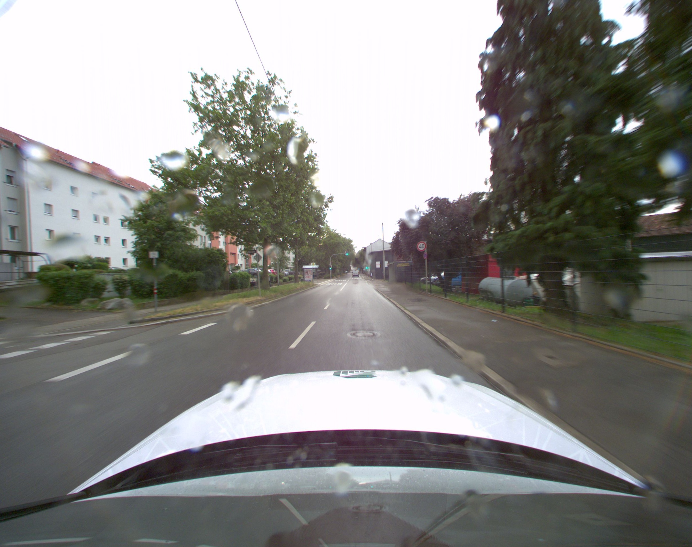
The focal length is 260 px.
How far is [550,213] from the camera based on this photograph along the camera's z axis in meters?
6.87

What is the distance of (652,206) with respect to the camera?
416 cm

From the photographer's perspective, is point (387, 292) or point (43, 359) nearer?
point (43, 359)

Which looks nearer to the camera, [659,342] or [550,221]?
[659,342]

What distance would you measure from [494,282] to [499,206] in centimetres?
541

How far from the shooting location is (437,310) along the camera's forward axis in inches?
366

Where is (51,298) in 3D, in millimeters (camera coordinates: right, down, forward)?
(-15141, 1332, 13100)

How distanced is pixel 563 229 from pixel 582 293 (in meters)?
4.55

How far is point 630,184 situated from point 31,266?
4272 cm

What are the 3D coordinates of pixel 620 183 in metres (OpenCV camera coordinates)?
(4.59, -1.48, 4.41)

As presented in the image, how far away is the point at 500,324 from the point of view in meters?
6.49

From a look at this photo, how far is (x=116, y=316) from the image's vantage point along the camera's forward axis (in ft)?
37.5

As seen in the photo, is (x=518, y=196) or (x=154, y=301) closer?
(x=518, y=196)

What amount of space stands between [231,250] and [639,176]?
71.7 meters

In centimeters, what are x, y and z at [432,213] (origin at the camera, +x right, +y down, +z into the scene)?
(541, -380, 1705)

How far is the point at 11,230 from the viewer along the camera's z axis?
25.5m

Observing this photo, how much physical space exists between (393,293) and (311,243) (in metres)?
15.9

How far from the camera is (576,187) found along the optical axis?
656 cm

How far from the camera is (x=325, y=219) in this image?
33.1 m

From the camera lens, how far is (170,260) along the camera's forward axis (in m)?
19.5

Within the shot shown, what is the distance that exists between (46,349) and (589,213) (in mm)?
13737

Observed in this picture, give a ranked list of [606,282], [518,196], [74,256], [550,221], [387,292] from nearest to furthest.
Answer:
[550,221], [518,196], [606,282], [387,292], [74,256]

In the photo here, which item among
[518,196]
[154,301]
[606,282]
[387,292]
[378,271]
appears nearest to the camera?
[518,196]
